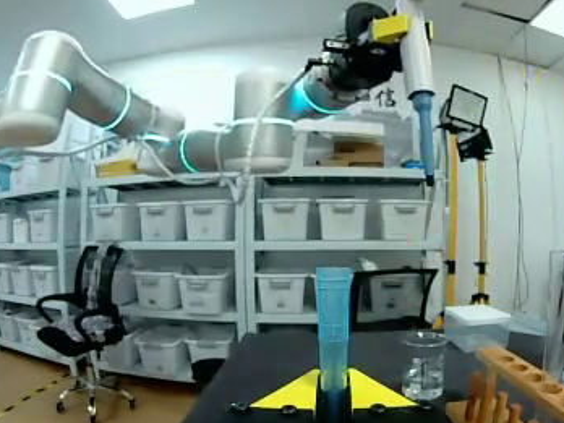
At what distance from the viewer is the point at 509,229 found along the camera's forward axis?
2.241 meters

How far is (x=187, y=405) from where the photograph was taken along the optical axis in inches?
68.83

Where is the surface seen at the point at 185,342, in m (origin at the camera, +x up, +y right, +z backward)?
(-0.807, -0.636, -2.003)

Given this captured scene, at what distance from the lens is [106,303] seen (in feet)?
5.505

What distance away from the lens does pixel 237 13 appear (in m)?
2.283

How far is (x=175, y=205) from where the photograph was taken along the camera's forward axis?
6.642 feet

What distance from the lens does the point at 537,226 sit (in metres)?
2.216

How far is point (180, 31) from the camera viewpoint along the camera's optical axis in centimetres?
246.7

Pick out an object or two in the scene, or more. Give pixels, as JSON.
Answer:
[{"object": "beaker", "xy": [422, 367]}]

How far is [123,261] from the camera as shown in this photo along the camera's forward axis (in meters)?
2.509

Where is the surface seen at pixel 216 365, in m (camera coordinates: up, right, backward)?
(-0.868, -0.404, -1.809)

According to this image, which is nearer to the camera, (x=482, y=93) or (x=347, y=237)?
(x=347, y=237)

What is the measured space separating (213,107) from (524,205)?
262.5 centimetres

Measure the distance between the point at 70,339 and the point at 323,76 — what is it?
1.763m

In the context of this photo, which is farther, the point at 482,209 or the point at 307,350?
the point at 482,209

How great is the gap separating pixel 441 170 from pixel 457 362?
1.572 metres

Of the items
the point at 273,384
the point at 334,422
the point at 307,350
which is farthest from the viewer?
the point at 307,350

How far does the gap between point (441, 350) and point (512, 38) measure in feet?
9.389
